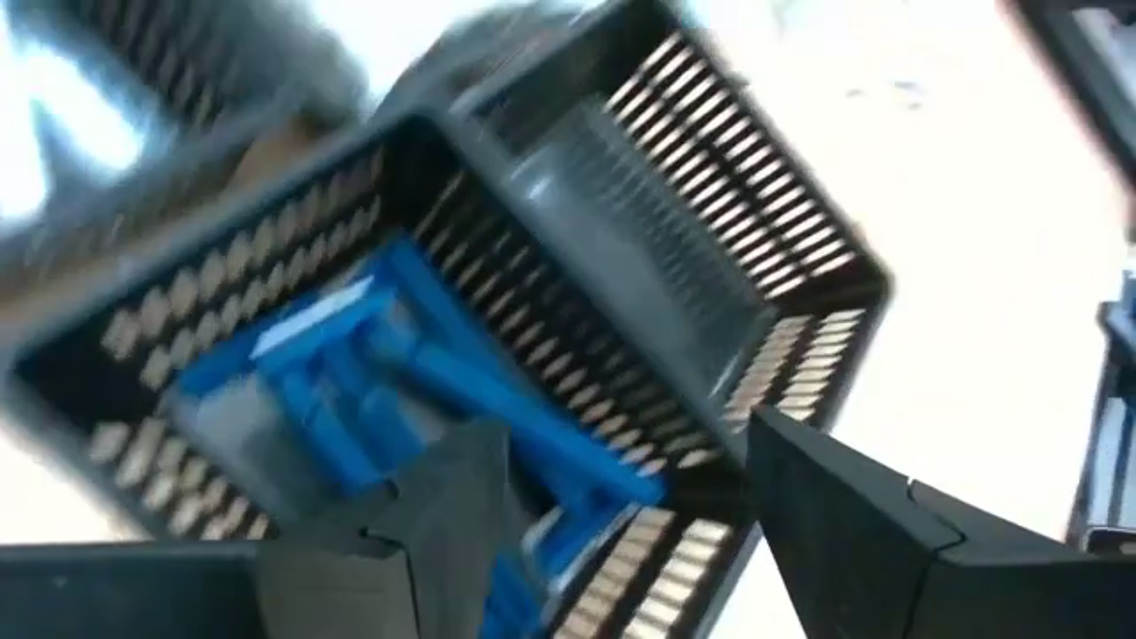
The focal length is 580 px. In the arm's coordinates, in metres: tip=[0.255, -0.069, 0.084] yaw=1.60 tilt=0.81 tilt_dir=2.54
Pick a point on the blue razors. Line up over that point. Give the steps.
Blue razors: pixel (382, 400)
Going straight down, the gripper lands at: (455, 451)
Offset right in the image ≈ -0.028 m
Offset up in the image ≈ 0.012 m
Image right, in the arm's axes = (cos(yaw), sin(yaw)) = (cos(1.60), sin(1.60)) = (-0.029, 1.000)
Image up, in the arm's axes = (-sin(yaw), cos(yaw)) = (-1.000, -0.029)
Move = offset right · image right + offset up · image up = -0.028 · (-0.029, 1.000) + 0.012 · (-1.000, -0.029) = (-0.011, -0.028) m
Goal = tip + move = (0.255, -0.069) + (-0.011, -0.028) = (0.244, -0.097) m
Length of the move = √((-0.011)² + (-0.028)²) = 0.030 m
Already lined up (within 0.02 m)? 0.030 ≥ 0.02, so no
